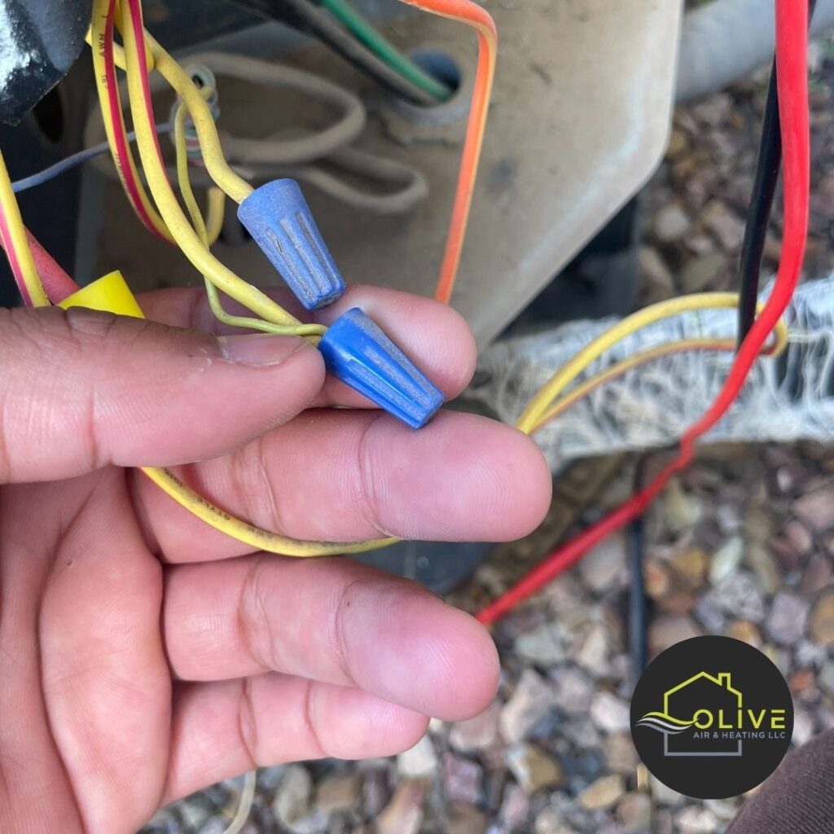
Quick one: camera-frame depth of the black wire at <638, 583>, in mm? 338 mm.
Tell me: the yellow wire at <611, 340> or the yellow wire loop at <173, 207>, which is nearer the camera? The yellow wire loop.
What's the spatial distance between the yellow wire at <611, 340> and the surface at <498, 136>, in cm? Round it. 8 cm.
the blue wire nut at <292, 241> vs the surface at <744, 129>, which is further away The surface at <744, 129>.
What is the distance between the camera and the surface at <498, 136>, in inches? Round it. 12 in.
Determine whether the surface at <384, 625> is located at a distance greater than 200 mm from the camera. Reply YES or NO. YES.
